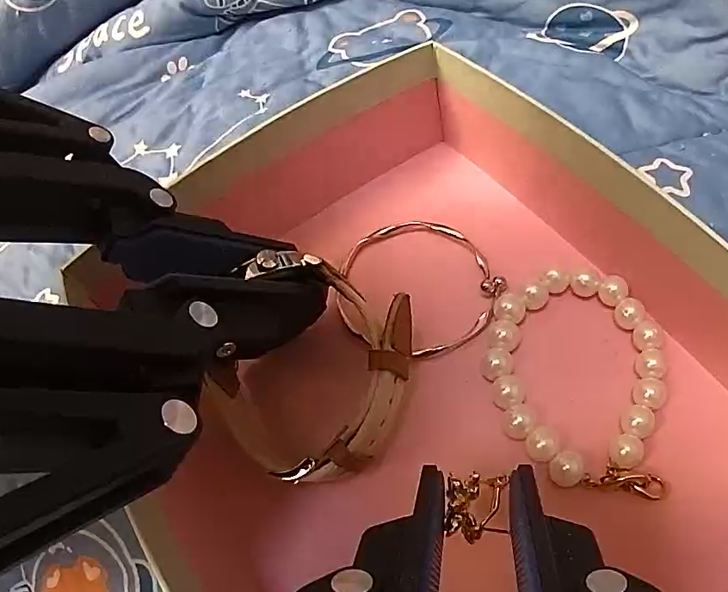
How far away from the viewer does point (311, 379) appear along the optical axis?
0.164m

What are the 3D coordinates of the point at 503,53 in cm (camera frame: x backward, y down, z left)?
(-23.1, -11.9, -6.2)

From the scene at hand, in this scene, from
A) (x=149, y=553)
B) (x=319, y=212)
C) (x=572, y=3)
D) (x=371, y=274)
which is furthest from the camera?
(x=572, y=3)

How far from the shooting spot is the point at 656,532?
0.114 metres

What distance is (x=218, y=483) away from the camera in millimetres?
148

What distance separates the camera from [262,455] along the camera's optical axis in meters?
0.143

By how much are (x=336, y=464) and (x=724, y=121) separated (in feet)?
0.692

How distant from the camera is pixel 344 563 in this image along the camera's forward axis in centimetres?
13.2

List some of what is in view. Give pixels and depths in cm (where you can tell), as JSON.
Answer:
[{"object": "thin rose-gold bangle", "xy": [415, 231]}, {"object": "pink-lined box", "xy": [727, 258], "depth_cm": 10.5}, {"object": "beige-strap watch", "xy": [380, 408], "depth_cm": 14.2}, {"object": "pearl bracelet", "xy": [634, 391]}]

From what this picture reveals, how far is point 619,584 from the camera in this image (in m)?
0.066

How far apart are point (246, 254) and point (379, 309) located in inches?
1.97

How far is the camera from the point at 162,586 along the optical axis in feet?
0.299

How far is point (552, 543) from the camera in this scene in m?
0.081

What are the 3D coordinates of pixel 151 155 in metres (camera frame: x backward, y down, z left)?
(-0.237, -0.068, 0.105)

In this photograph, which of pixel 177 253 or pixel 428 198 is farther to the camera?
pixel 428 198

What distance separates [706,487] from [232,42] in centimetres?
30.9

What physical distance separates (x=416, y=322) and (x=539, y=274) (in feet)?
0.140

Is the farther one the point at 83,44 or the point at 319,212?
the point at 83,44
